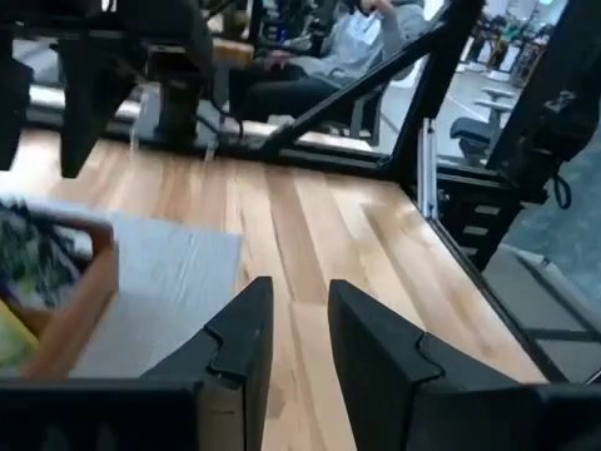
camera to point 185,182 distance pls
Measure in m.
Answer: 0.526
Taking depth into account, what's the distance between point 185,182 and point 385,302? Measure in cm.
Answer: 29.4
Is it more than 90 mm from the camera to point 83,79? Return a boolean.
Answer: True
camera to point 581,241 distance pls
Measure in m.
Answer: 2.411
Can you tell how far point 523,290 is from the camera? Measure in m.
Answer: 2.302
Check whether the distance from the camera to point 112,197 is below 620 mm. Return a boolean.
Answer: True
